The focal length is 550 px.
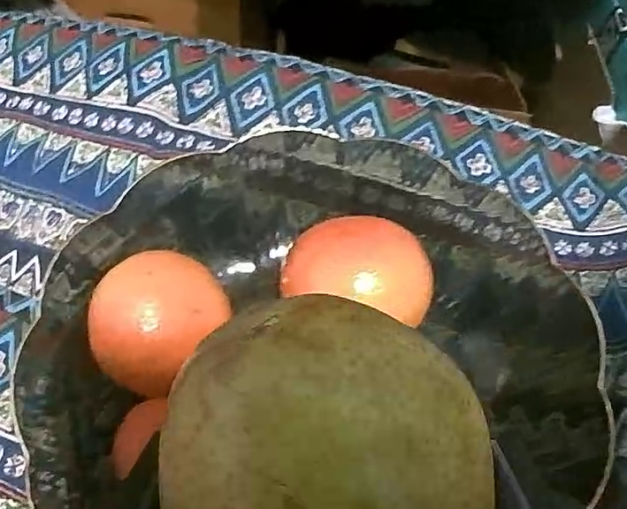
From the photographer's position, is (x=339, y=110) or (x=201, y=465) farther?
(x=339, y=110)

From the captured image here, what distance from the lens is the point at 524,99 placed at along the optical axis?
706 mm

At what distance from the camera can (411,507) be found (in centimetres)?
7.7

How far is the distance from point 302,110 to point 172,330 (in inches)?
6.85

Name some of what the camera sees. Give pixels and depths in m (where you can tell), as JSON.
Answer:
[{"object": "green mango", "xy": [327, 490], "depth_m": 0.076}, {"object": "patterned desk", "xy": [248, 83], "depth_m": 0.334}, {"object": "dark glass plate", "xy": [548, 322]}]

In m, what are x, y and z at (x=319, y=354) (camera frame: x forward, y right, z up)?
(0.087, 0.001, -0.016)

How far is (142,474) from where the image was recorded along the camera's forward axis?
0.09m

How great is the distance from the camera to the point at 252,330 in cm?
9.2

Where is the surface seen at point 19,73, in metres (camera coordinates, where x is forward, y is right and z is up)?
(0.342, -0.216, 0.136)

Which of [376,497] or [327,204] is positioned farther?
[327,204]

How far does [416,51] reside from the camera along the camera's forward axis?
0.80 meters

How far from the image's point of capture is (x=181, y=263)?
223 mm

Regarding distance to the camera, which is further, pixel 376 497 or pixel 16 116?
pixel 16 116

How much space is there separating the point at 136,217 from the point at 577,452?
22.1cm

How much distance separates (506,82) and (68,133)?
607 millimetres

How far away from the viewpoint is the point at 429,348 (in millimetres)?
97

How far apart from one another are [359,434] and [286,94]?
0.28 meters

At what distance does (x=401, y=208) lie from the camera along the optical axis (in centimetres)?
28.3
